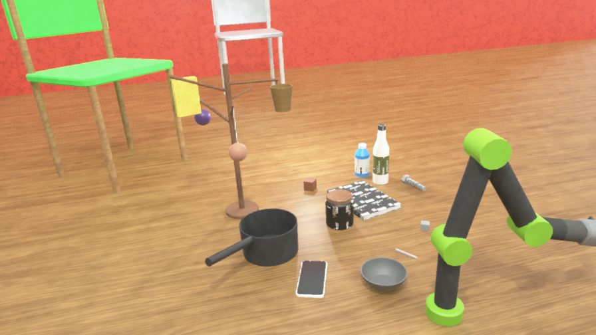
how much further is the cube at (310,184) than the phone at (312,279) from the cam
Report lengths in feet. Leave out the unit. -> 1.6
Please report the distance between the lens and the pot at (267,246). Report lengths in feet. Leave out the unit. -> 3.8
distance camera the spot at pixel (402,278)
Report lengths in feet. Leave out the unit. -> 3.5
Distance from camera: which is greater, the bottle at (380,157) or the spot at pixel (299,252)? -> bottle at (380,157)
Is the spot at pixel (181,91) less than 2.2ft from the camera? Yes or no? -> No
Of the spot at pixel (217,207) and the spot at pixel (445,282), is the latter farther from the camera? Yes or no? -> No
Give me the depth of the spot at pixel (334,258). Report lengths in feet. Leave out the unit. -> 4.0
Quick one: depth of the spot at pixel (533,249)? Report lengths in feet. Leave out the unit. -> 3.9
